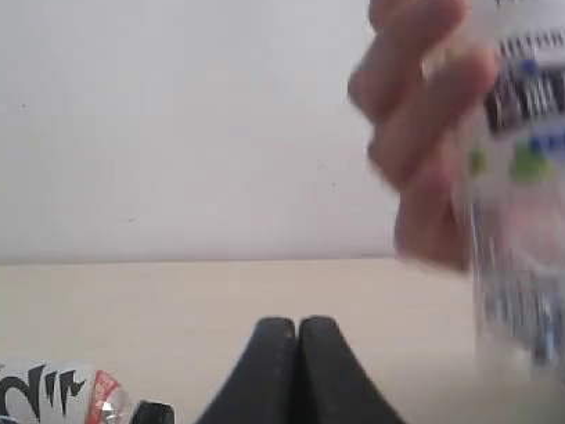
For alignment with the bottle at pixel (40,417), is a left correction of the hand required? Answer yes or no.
yes
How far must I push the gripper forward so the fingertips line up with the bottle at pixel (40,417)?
Approx. 223 millimeters.
